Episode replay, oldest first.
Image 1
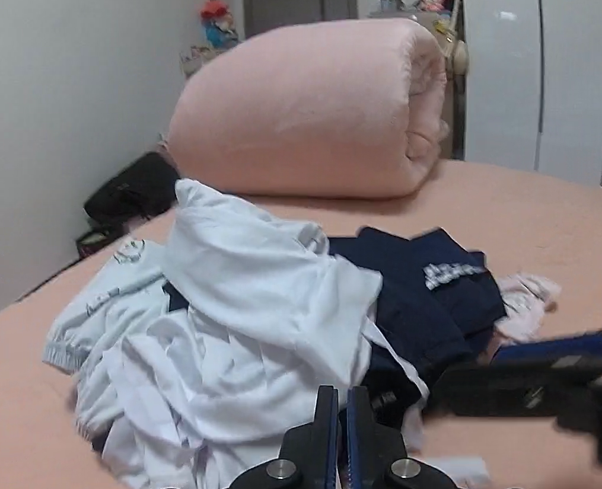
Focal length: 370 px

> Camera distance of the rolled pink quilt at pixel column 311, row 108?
64.5 centimetres
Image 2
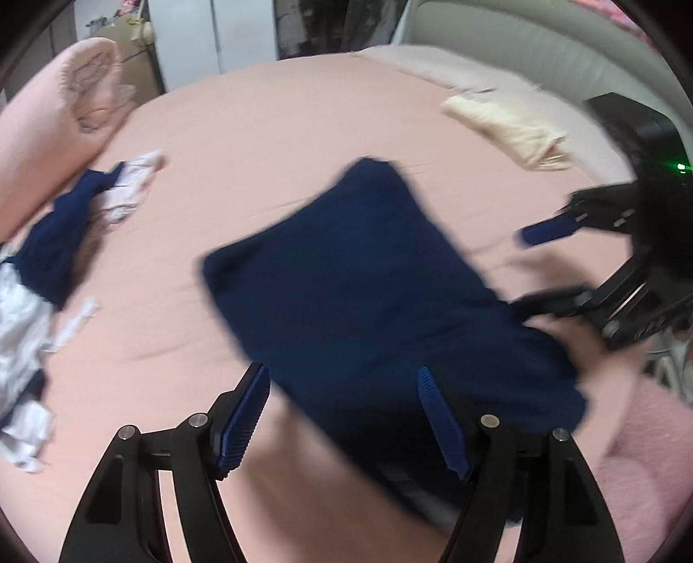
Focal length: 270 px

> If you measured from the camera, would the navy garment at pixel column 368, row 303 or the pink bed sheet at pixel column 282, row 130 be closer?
the navy garment
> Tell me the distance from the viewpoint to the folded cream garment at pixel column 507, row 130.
30.5 centimetres
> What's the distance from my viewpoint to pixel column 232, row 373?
15.7 centimetres
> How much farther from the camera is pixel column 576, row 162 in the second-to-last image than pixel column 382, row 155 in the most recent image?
119.4 centimetres
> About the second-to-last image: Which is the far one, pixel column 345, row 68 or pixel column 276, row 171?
pixel column 276, row 171
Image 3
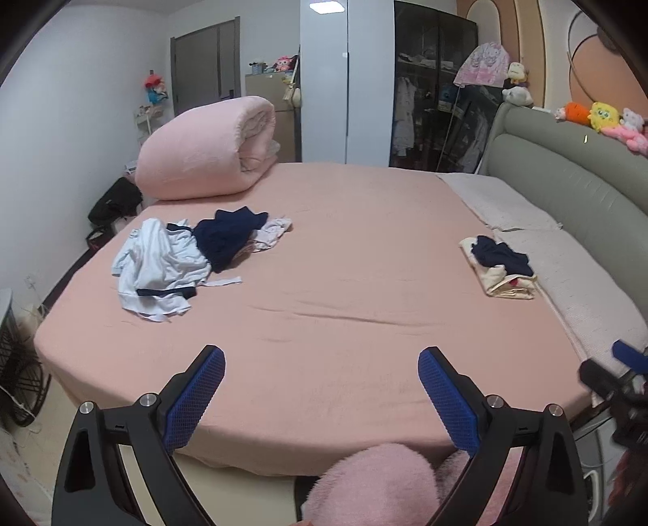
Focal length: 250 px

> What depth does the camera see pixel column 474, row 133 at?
173.6 centimetres
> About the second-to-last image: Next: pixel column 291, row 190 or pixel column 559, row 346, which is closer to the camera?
pixel column 559, row 346
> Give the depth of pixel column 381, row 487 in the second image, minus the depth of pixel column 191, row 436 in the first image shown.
-3.8 centimetres
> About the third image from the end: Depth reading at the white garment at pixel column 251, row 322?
17.0 centimetres
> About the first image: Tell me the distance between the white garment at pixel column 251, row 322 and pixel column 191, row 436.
6.7 centimetres
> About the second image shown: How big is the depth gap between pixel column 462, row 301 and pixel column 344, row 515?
6.0 centimetres
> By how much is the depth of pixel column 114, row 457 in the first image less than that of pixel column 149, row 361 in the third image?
20.8 centimetres
